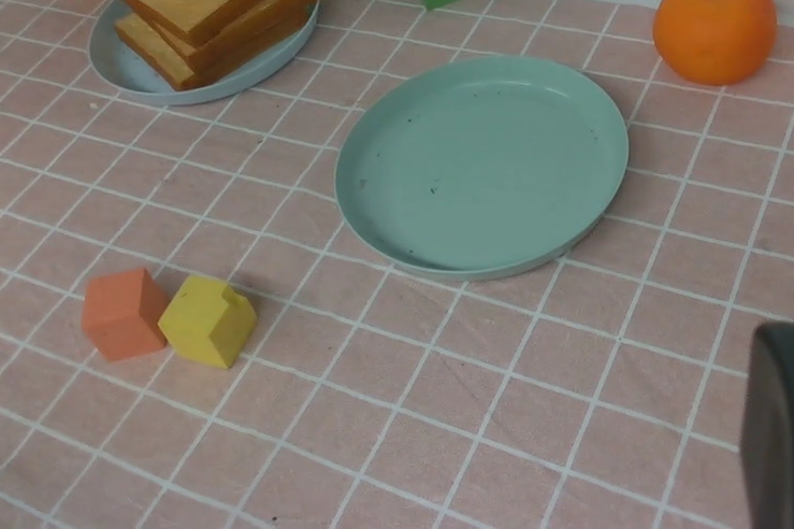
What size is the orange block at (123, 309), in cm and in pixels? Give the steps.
Actual size ≈ 4.9 cm
Opposite edges: (117, 273), (133, 356)
Size in pixels = √((133 - 117)² + (356 - 273)²) = 85 px
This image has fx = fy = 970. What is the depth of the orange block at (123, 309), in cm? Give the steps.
Depth = focal length × actual size / size in pixels = 970 × 4.9 / 85 = 55.9 cm
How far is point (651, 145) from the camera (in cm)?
61.6
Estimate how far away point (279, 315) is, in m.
0.575
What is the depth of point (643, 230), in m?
0.570
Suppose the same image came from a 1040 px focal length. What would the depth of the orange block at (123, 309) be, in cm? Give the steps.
Depth = focal length × actual size / size in pixels = 1040 × 4.9 / 85 = 60.0 cm
